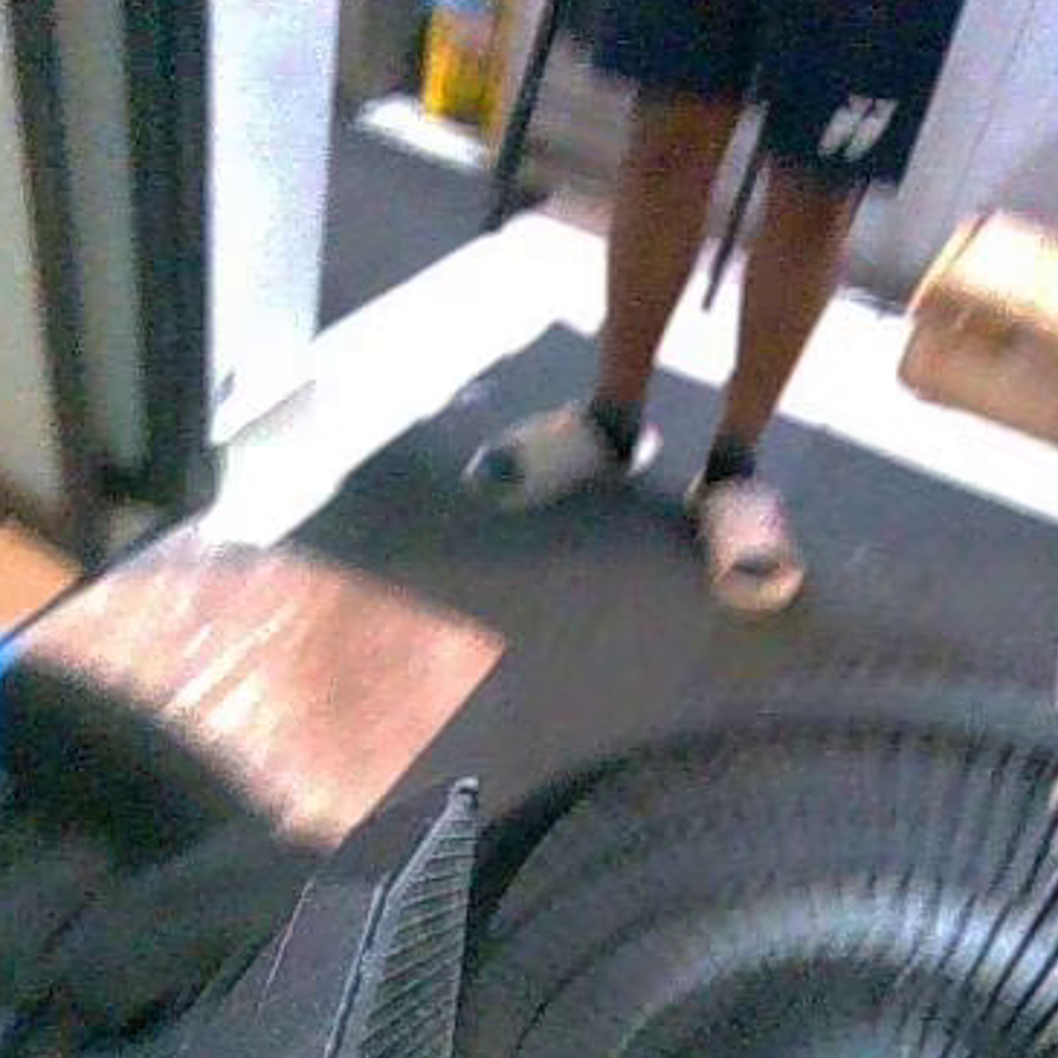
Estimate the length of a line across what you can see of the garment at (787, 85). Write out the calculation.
Physical size ≈ 27.5 cm
Edge pixels: (642, 85), (931, 85)
Size in pixels = 931 - 642 = 289 px
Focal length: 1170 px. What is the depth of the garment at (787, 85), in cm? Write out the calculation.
Distance = focal length · physical size / size in pixels = 1170 · 27.5 / 289 = 111.3 cm
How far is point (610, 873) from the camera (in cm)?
31.1
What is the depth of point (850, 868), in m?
0.293
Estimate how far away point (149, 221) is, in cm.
101.6
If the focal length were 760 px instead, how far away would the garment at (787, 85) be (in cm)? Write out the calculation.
Distance = focal length · physical size / size in pixels = 760 · 27.5 / 289 = 72.3 cm
